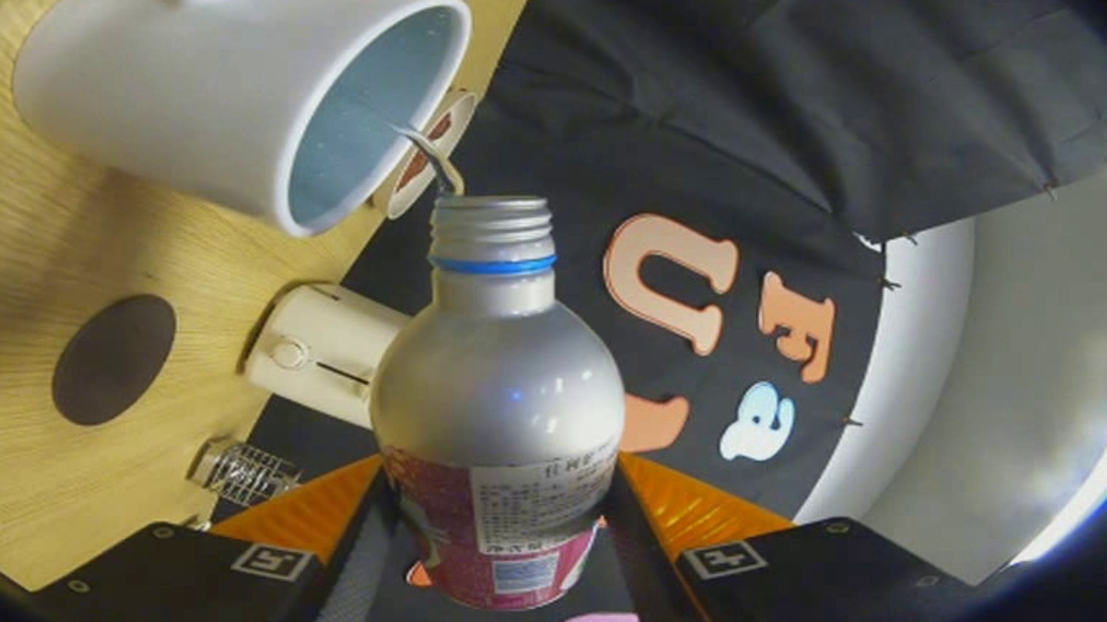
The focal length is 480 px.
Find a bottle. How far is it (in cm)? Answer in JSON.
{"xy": [497, 385], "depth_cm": 9.7}
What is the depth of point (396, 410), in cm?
10.5
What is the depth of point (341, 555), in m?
0.082
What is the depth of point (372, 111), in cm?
12.6
